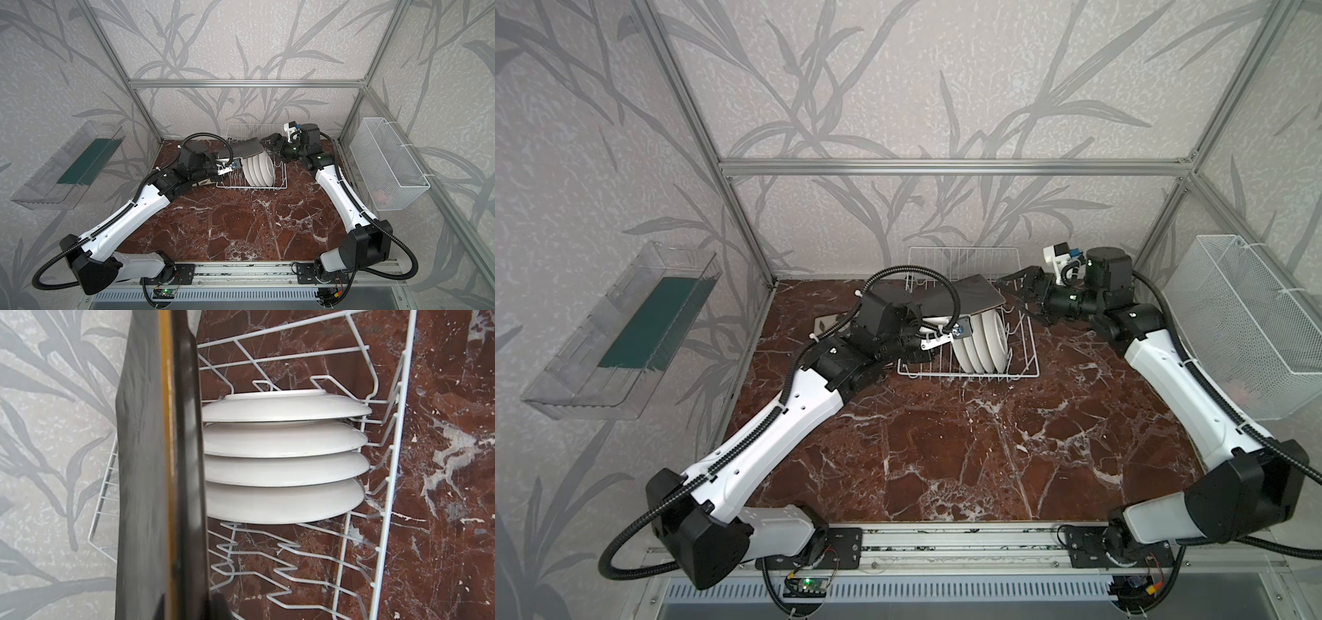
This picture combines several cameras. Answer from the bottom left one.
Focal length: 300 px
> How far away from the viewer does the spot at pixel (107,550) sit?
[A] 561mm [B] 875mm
[A] 561mm
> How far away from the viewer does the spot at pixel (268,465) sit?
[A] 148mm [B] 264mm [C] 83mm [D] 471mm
[B] 264mm
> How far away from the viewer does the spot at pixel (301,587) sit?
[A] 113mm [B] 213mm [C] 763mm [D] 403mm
[D] 403mm
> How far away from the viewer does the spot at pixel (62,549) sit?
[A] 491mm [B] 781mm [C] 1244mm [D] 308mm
[A] 491mm
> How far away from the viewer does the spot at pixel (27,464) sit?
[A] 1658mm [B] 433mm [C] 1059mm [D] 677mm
[B] 433mm
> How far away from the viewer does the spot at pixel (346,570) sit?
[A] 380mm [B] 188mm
[A] 380mm
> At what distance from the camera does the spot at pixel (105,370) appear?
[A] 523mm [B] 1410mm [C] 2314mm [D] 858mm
[A] 523mm
